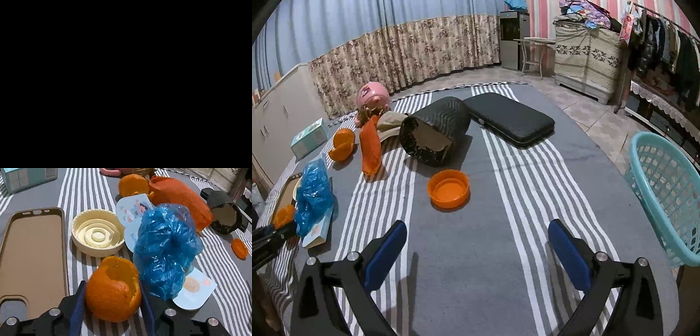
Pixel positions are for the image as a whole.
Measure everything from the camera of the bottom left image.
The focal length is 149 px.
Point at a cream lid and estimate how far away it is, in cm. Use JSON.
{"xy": [98, 236], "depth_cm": 16.4}
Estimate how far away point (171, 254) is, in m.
0.126
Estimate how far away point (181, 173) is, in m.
0.388
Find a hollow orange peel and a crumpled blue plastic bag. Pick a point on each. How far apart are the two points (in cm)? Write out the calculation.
Hollow orange peel: at (113, 292), depth ≈ 9.3 cm
Crumpled blue plastic bag: at (165, 249), depth ≈ 12.3 cm
Gap in the image plane ≈ 5.3 cm
Depth gap = 12.3 - 9.3 = 3.0 cm
Straight-line distance = √(gap in the image plane² + depth gap²) = √(5.3² + 3.0²) = 6.1 cm
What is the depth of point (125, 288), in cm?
9.5
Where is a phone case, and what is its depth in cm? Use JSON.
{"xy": [33, 261], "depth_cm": 13.3}
